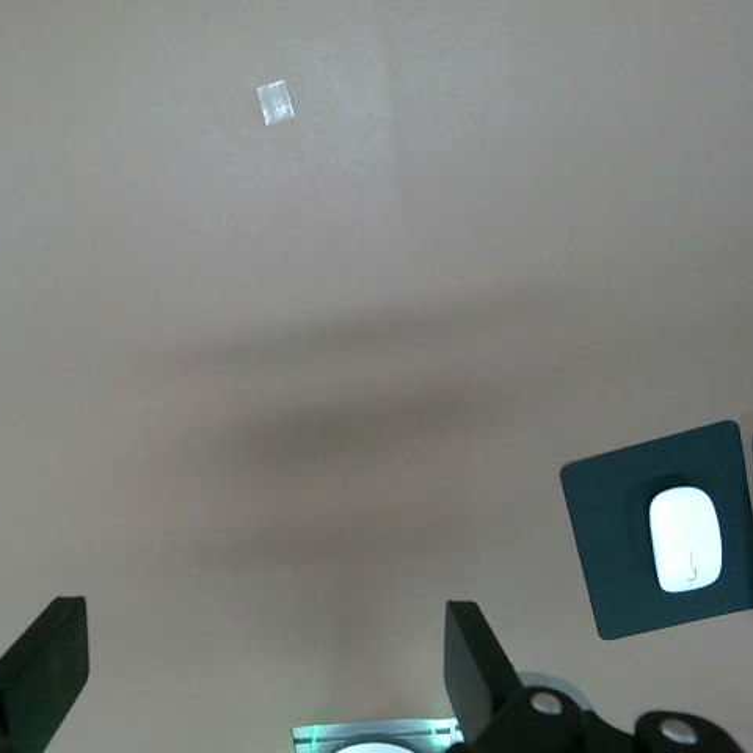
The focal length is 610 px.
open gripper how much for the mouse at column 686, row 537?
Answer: About 58 mm.
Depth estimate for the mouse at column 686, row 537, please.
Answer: The depth is 566 mm.
